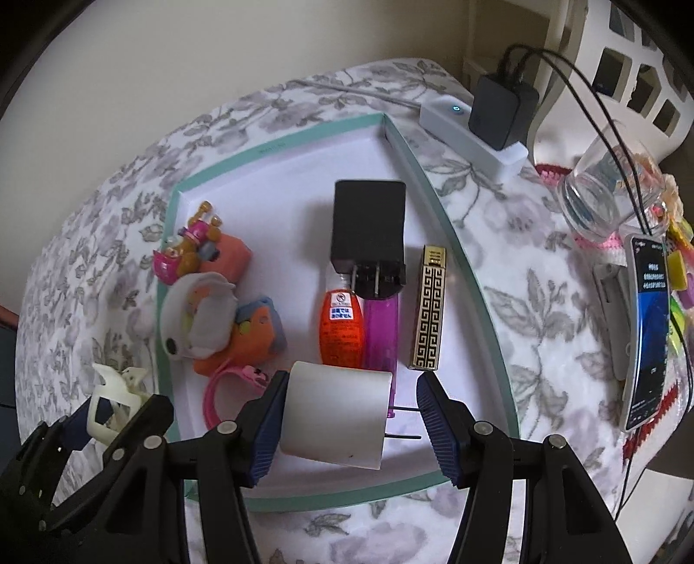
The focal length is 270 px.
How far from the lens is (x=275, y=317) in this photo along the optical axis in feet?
0.570

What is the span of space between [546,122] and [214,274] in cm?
33.3

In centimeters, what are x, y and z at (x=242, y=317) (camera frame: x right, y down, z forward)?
(-7.3, 0.8, 16.8)

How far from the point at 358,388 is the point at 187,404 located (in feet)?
0.529

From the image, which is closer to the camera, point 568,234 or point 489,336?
point 489,336

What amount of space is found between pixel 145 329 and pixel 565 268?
38.8 cm

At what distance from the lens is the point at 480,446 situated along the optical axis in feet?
0.206

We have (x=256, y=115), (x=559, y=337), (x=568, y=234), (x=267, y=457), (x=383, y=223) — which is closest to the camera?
(x=267, y=457)

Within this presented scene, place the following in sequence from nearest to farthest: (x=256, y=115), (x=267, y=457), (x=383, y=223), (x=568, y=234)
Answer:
(x=267, y=457) → (x=383, y=223) → (x=568, y=234) → (x=256, y=115)

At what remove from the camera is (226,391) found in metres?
0.175

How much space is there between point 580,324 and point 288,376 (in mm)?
217

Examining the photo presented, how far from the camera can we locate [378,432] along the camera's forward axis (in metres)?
0.093

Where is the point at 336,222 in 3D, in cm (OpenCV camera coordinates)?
(-0.8, -4.5, 13.9)

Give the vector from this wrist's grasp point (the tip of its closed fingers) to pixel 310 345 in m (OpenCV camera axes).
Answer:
(-0.029, -0.010, 0.049)

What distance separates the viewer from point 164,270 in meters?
0.167

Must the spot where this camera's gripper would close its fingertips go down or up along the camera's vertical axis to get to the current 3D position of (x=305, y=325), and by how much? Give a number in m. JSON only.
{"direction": "up", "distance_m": 0.023}

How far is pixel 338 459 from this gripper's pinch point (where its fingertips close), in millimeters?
44

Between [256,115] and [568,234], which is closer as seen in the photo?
[568,234]

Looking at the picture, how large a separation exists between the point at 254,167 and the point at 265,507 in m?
0.288

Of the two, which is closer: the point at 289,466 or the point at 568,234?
the point at 289,466

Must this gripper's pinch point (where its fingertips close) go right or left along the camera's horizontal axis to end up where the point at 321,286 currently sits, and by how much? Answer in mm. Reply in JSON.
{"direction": "left", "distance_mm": 23}

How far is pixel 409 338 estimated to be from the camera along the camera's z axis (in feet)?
0.560

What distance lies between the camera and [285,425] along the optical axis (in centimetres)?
9.9

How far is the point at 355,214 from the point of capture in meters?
0.139

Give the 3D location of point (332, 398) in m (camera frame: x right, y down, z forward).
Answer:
(-0.008, 0.036, 0.099)

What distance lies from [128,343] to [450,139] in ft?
1.264

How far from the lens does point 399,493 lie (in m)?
0.120
